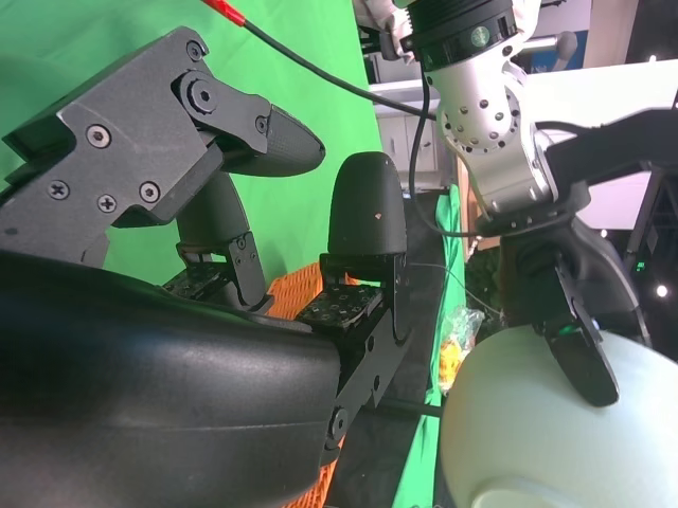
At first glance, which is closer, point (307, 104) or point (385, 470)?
point (307, 104)

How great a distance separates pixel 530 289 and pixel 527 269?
0.016 metres

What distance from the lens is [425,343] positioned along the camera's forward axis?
3.497 ft

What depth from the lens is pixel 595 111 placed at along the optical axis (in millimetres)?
2109

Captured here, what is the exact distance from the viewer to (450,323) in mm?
1152

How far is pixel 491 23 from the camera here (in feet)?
0.770

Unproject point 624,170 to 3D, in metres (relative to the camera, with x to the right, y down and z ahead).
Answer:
(0.164, -0.048, 0.239)

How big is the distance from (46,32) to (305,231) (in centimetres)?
36.9

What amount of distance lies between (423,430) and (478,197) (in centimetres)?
81.9

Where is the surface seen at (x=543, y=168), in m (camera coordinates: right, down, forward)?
(0.125, -0.053, 0.256)

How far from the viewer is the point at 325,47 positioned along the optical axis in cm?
62.8

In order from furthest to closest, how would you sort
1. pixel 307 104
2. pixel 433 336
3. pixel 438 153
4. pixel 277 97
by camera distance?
pixel 438 153
pixel 433 336
pixel 307 104
pixel 277 97

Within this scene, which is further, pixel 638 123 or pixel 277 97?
pixel 277 97

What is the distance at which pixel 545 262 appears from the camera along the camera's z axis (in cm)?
27.0

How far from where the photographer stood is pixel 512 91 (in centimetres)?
25.1

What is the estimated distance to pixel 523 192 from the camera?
0.264 metres

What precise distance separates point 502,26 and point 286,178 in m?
0.339

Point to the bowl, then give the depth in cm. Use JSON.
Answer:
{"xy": [551, 424], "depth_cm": 23.1}
